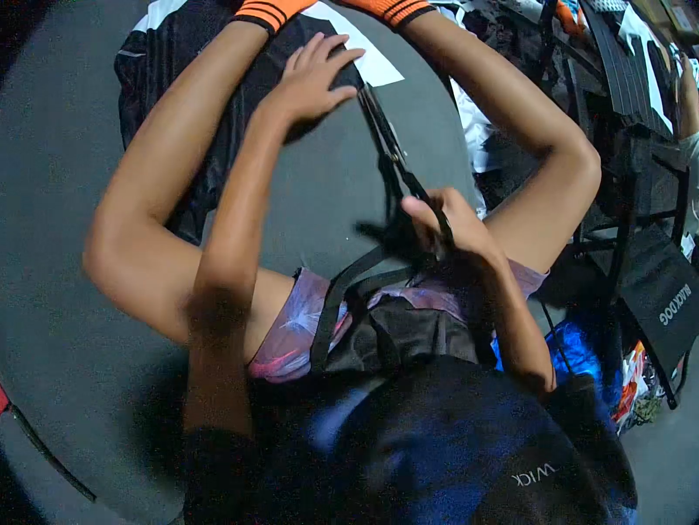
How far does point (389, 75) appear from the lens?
0.30m

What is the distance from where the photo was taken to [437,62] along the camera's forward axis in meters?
0.29

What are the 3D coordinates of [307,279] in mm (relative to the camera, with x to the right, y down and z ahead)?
(-58, 24, 370)

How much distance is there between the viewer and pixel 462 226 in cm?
29.1

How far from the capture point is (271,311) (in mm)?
327

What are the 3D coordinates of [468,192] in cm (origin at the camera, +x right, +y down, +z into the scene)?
(18.3, -11.0, 37.9)

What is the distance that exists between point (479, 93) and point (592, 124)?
1.197 ft

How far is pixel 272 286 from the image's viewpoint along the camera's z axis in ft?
1.18

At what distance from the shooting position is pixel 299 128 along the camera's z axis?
1.089ft

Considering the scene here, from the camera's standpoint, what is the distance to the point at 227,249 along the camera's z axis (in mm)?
239

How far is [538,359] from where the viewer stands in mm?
266

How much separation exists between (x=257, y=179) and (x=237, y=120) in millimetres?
144

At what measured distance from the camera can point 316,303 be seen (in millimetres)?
362

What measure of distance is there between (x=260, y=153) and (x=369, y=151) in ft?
0.52

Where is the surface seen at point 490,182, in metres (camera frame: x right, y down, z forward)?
(0.397, -0.231, 0.663)
